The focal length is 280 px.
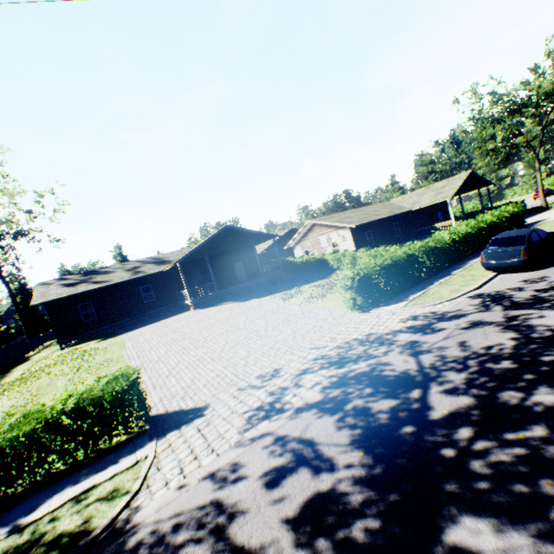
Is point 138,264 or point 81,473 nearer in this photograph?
point 81,473

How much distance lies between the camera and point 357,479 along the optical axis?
4.45m

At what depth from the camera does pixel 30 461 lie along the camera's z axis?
678 cm

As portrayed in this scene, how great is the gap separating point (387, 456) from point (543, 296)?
8589 millimetres

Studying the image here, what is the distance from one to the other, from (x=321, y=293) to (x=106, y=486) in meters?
14.7

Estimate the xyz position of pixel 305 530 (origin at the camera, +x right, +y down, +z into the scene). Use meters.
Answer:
(0.41, 3.57, 3.91)

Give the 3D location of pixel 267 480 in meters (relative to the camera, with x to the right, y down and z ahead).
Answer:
(-0.18, 3.67, 4.98)

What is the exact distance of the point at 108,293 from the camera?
82.3ft

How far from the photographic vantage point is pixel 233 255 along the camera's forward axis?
31.8 meters

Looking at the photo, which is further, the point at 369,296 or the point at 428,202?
the point at 428,202

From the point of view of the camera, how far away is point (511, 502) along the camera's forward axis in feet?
11.5

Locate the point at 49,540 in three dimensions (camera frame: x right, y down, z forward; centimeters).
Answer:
(-411, 477, 501)

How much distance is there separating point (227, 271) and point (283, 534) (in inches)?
1109

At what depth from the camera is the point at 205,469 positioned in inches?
227

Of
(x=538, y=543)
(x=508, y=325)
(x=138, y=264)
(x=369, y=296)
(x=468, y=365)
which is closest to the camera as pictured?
(x=538, y=543)

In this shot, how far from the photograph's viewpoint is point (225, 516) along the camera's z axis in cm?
452

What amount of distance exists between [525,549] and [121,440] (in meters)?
9.30

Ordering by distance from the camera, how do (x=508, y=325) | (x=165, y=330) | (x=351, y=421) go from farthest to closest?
(x=165, y=330) > (x=508, y=325) > (x=351, y=421)

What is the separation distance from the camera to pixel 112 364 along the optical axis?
49.5ft

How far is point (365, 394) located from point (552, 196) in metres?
63.8

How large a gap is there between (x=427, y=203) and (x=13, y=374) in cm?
3994

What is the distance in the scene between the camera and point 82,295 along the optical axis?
2409cm

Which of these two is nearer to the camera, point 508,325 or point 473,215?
point 508,325
